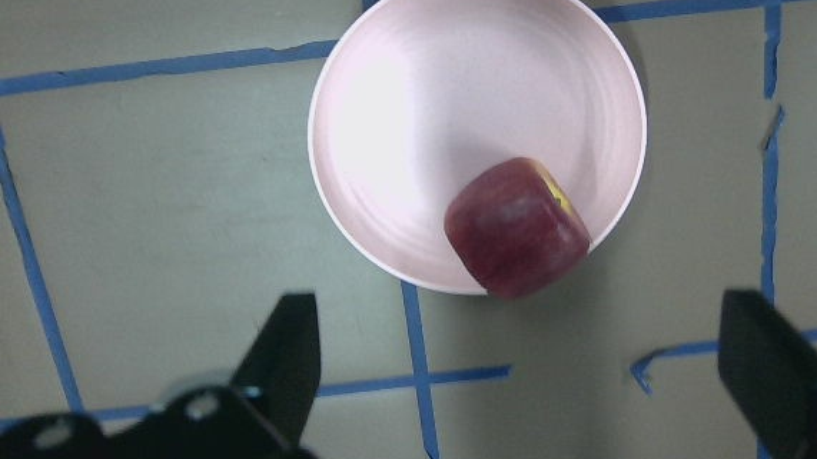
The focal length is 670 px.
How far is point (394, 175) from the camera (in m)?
0.417
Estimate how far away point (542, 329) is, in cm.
45.5
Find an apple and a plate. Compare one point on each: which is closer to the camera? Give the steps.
Apple: at (515, 228), depth ≈ 35.2 cm
Plate: at (428, 120), depth ≈ 40.9 cm
Comparison: 35.2 < 40.9
Closer: apple
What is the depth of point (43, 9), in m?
0.387
